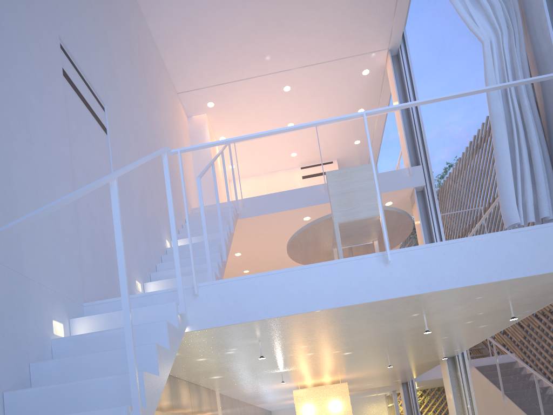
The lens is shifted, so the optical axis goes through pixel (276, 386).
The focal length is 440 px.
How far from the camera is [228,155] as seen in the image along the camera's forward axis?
457cm

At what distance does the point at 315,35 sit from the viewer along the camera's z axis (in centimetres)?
332

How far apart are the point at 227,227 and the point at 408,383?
3.02 meters

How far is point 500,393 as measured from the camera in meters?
4.55

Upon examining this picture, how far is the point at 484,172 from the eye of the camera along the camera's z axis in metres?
5.41

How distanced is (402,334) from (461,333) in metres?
0.42

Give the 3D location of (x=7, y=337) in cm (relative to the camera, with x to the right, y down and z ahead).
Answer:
(-70, -13, 116)

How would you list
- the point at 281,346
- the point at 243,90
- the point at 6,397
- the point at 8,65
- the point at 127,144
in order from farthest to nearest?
the point at 243,90 > the point at 127,144 > the point at 281,346 > the point at 8,65 > the point at 6,397

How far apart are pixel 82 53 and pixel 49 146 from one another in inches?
28.2

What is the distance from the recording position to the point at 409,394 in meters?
5.10

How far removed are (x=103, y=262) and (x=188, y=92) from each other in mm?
2685

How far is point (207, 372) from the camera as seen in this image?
247 centimetres

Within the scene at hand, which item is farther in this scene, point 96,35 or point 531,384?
point 531,384

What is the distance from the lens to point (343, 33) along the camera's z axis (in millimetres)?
3332

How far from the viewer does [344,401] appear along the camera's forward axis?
349 centimetres

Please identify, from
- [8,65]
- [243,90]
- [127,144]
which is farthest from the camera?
[243,90]

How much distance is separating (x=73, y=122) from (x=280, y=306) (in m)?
1.13

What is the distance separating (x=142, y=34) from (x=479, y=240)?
2.77 meters

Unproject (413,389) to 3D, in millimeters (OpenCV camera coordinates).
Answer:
(1571, 35, 5099)

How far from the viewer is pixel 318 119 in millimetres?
4219

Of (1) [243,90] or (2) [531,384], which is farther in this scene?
(2) [531,384]

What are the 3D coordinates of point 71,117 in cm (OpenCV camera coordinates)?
(-80, -104, 172)

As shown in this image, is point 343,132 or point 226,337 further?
point 343,132
